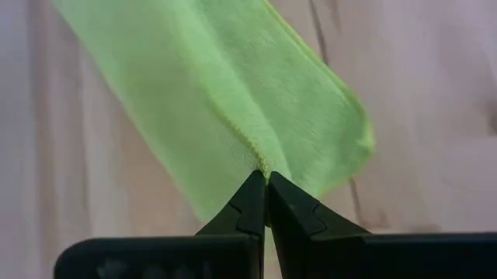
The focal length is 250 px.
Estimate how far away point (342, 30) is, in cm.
17.1
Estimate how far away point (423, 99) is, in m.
0.152
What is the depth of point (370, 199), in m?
0.156
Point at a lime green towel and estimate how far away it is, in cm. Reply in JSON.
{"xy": [169, 51], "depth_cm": 20.9}
